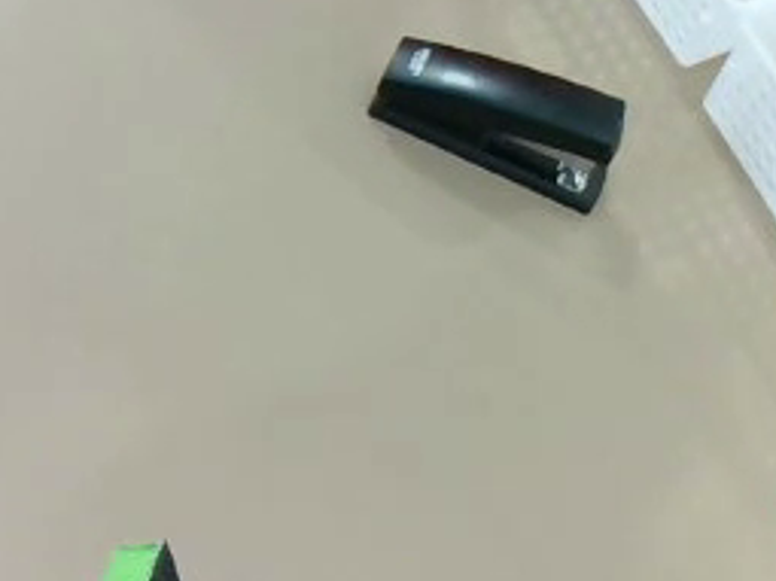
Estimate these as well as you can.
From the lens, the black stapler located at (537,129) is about 49.6 cm away.
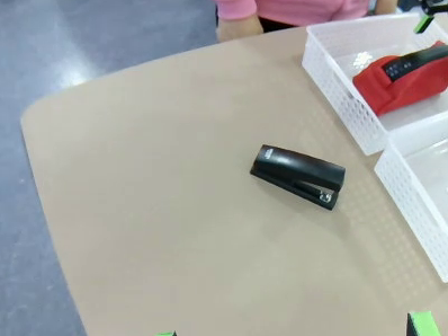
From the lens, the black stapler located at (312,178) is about 49.6 cm away.
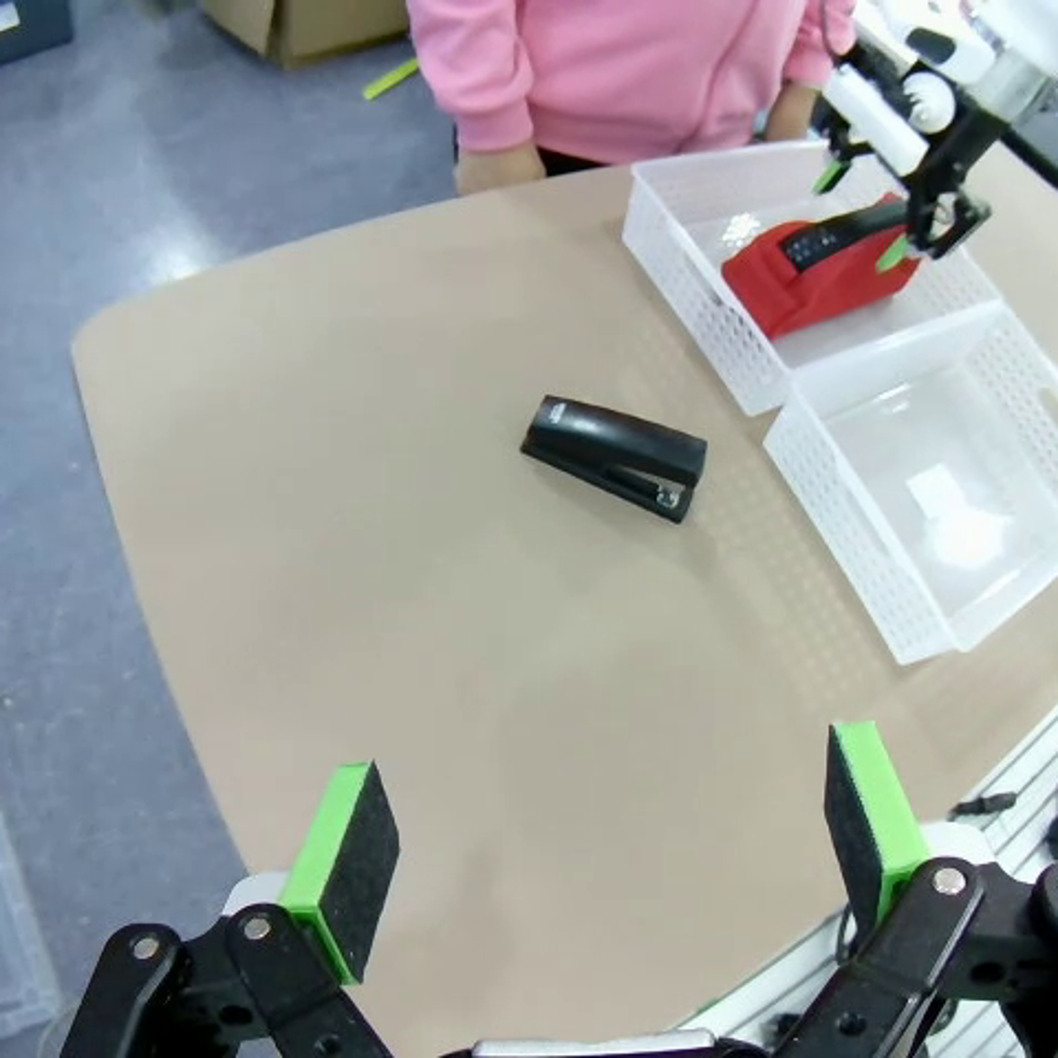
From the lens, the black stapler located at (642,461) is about 49.6 cm away.
